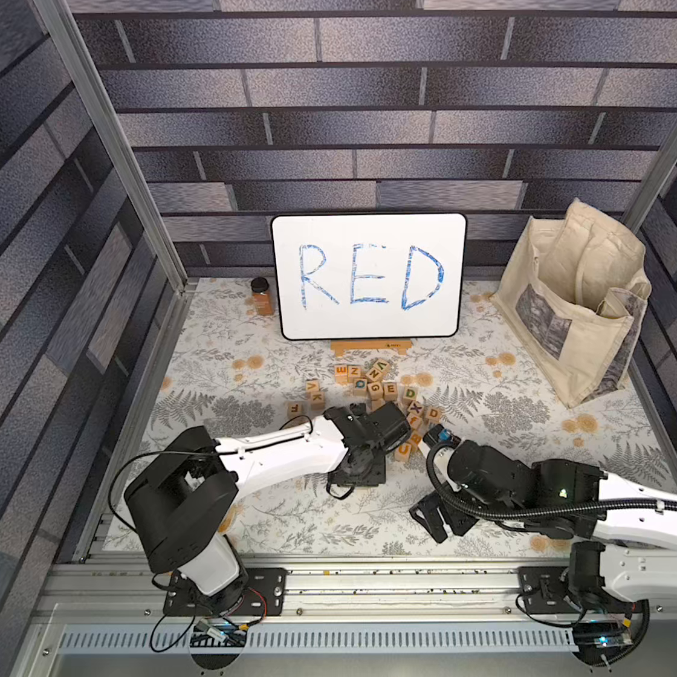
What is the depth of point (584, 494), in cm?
50.2
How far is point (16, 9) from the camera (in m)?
0.695
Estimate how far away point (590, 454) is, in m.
0.914
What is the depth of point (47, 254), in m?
0.757
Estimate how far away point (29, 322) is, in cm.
71.6
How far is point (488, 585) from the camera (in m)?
0.775
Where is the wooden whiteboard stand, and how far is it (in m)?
(339, 346), 1.058 m
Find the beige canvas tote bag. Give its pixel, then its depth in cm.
(571, 290), 105.4 cm
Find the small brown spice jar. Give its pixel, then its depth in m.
(262, 297), 1.101 m
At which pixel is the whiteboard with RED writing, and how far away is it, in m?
(339, 276), 0.979 m
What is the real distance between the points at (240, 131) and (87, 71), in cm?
28.7
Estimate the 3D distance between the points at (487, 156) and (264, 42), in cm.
52.0
